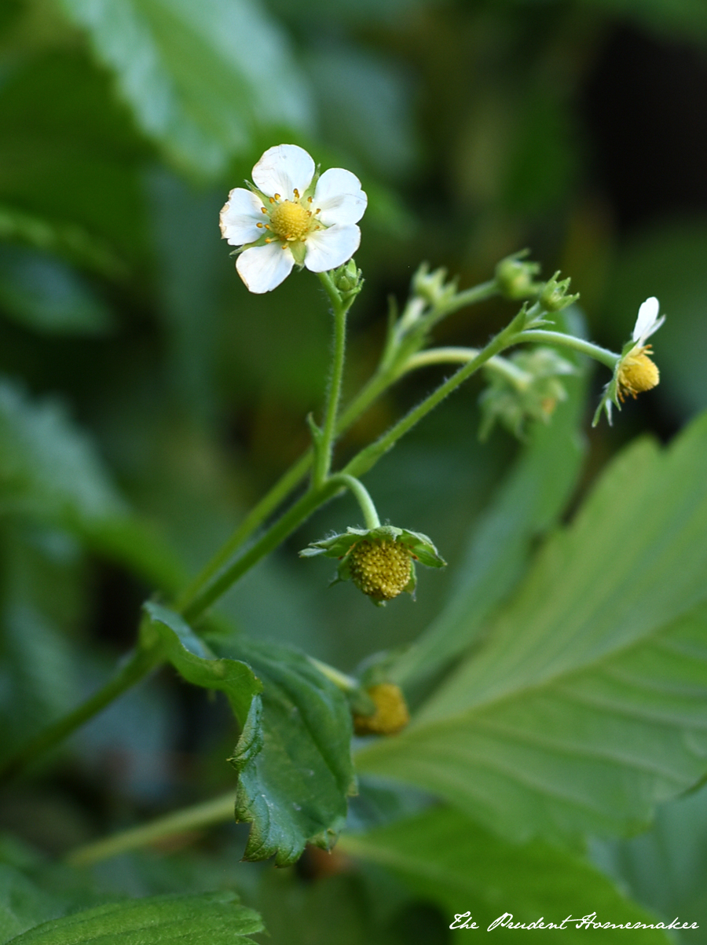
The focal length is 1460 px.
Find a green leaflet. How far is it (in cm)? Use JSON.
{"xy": [273, 736], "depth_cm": 15.2}
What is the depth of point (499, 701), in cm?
19.7
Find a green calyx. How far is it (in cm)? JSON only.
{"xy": [379, 559], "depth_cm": 14.5}
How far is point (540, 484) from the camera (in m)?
0.211
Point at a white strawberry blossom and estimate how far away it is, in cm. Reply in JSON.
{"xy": [293, 218], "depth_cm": 14.7}
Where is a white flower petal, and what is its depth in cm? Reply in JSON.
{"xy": [283, 171], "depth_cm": 14.8}
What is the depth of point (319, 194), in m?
0.149
